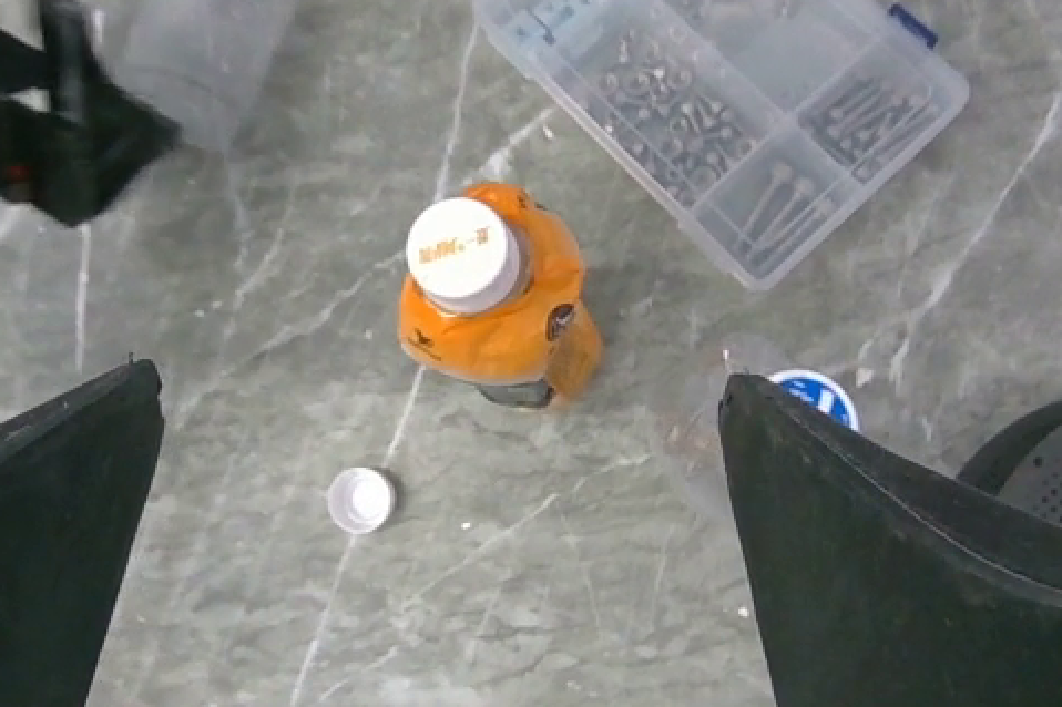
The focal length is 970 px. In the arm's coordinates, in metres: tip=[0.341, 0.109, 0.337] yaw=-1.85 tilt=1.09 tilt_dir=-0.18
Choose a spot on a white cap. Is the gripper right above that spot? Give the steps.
White cap: pixel (464, 244)
Going straight down, the gripper lands at: (597, 448)
Gap right in the image ≈ -0.019 m
Gap up in the image ≈ 0.050 m
Image right, in the arm's axes = (cos(yaw), sin(yaw)) = (cos(-1.85), sin(-1.85)) = (-0.276, -0.961)
Image up, in the arm's axes = (-sin(yaw), cos(yaw)) = (0.961, -0.276)
Move = gap right × image right + gap up × image up = -0.019 × (-0.276, -0.961) + 0.050 × (0.961, -0.276) = (0.053, 0.004) m
Target = tip + move = (0.341, 0.109) + (0.053, 0.004) = (0.394, 0.113) m
Length of the move = √(0.053² + 0.004²) = 0.053 m
Lined up (within 0.02 m)? 0.053 ≥ 0.02, so no
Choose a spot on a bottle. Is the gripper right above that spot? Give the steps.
Bottle: pixel (497, 326)
Going straight down, the gripper lands at: (597, 448)
Gap right in the image ≈ -0.014 m
Gap up in the image ≈ 0.030 m
Image right, in the arm's axes = (cos(yaw), sin(yaw)) = (cos(-1.85), sin(-1.85)) = (-0.276, -0.961)
Image up, in the arm's axes = (-sin(yaw), cos(yaw)) = (0.961, -0.276)
Move = gap right × image right + gap up × image up = -0.014 × (-0.276, -0.961) + 0.030 × (0.961, -0.276) = (0.033, 0.005) m
Target = tip + move = (0.341, 0.109) + (0.033, 0.005) = (0.374, 0.114) m
Length of the move = √(0.033² + 0.005²) = 0.033 m
Lined up (within 0.02 m)? 0.033 ≥ 0.02, so no
